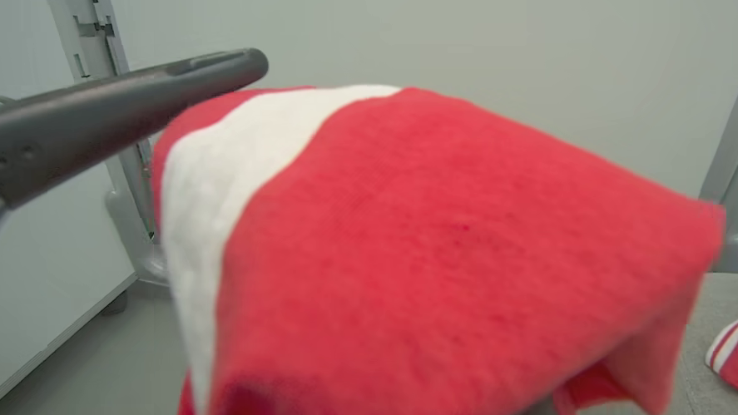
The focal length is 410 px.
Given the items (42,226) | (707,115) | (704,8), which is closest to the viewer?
(704,8)

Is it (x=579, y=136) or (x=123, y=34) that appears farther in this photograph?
(x=123, y=34)

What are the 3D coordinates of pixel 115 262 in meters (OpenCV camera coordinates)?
(-0.429, 0.091, 0.752)

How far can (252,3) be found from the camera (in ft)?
1.979

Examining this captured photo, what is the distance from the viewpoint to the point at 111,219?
72.8 cm

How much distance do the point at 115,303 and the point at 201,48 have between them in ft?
1.631

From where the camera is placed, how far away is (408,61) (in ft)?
1.899

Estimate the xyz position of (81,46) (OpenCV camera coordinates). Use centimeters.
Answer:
(-42.4, -23.9, 62.4)

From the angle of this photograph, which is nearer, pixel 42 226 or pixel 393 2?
pixel 393 2

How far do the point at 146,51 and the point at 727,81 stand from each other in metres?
0.883

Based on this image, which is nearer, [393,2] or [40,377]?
[393,2]

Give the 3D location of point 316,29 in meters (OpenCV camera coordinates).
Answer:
(-0.078, -0.264, 0.596)

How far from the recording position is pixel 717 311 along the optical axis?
1.022 ft

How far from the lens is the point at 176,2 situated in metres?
0.641

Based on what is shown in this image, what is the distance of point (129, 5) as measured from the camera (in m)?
0.668

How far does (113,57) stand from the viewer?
0.722m

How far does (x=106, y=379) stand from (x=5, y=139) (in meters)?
0.743

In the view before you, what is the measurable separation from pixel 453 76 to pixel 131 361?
0.699 meters

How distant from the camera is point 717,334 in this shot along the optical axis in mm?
294

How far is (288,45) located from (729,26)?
0.603 metres

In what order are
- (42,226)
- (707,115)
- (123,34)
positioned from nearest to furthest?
1. (707,115)
2. (42,226)
3. (123,34)

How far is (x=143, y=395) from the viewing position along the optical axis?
68.8 centimetres

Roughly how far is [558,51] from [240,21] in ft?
1.553
